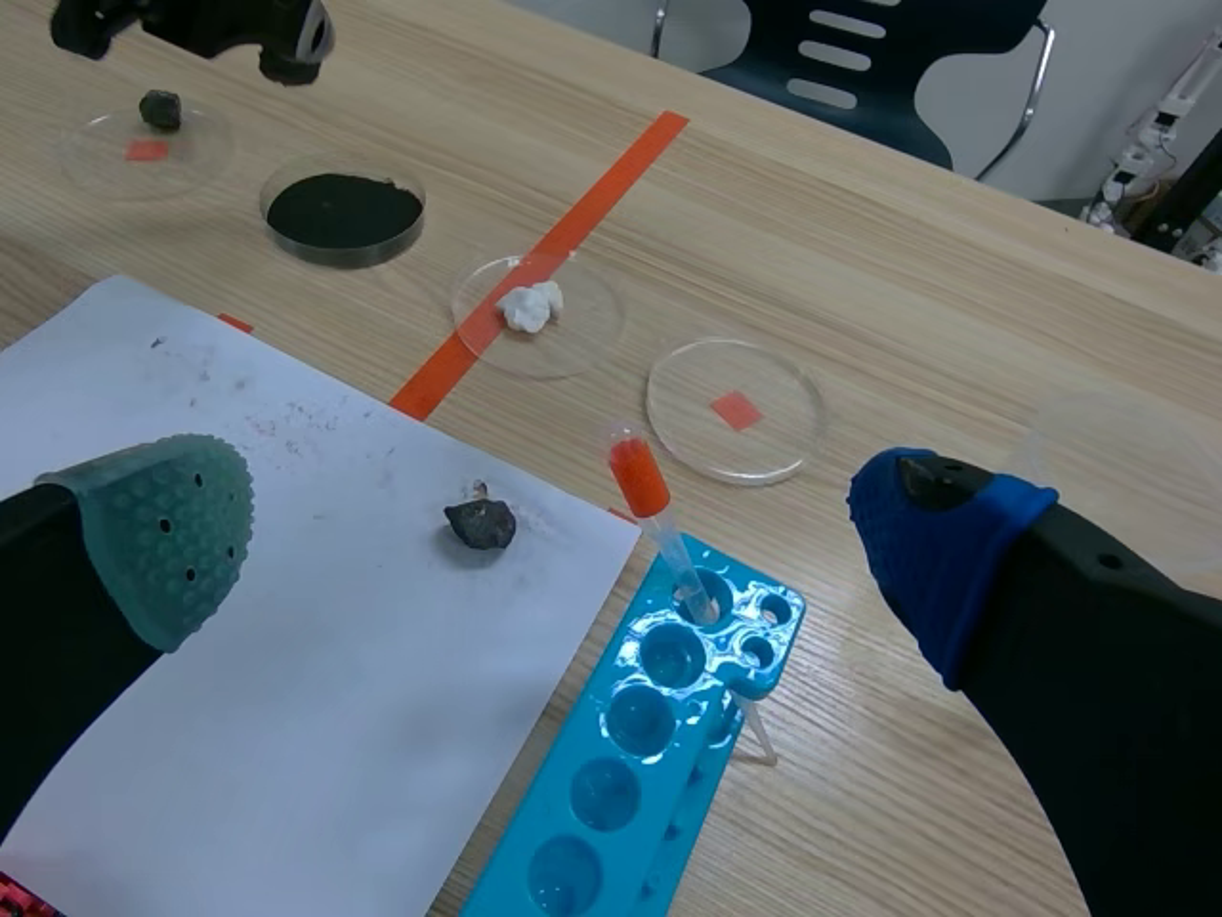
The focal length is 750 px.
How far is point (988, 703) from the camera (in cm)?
9.1
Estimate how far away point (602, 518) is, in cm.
33.3
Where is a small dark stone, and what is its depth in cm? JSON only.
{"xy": [482, 524], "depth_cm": 30.6}
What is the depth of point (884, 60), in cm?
108.9
